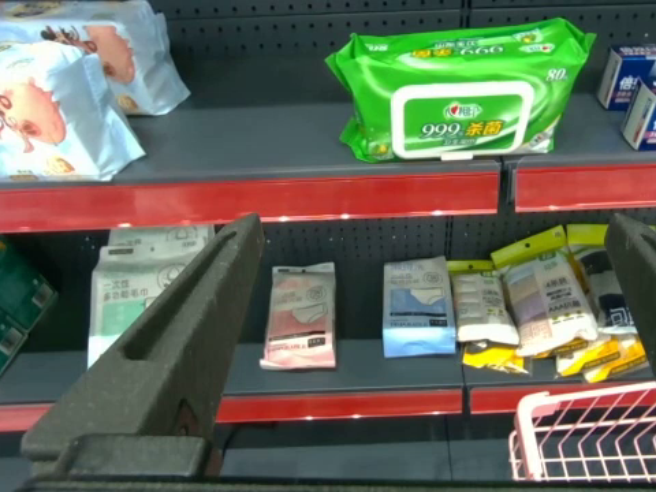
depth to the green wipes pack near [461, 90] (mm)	338
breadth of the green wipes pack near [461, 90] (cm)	10.3
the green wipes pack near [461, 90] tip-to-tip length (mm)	169
